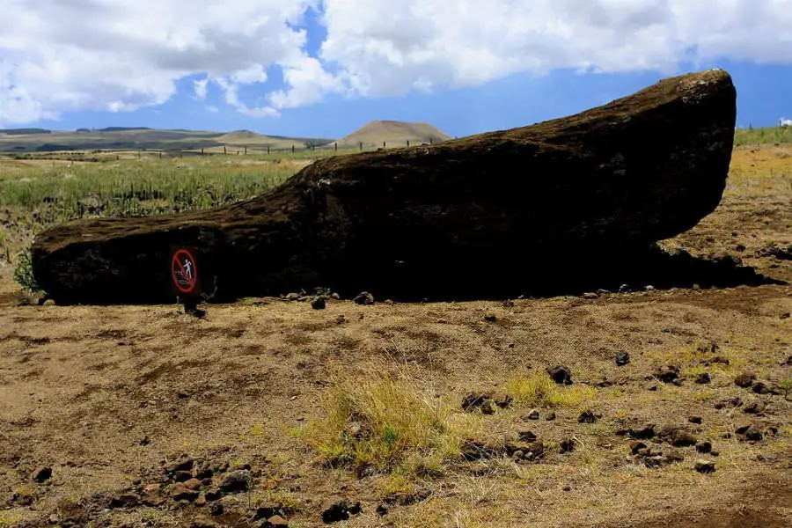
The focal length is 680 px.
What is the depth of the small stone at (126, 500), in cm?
416.0
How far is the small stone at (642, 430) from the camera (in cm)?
445.3
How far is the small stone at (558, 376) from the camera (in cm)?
572.3
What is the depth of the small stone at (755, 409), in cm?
474.6
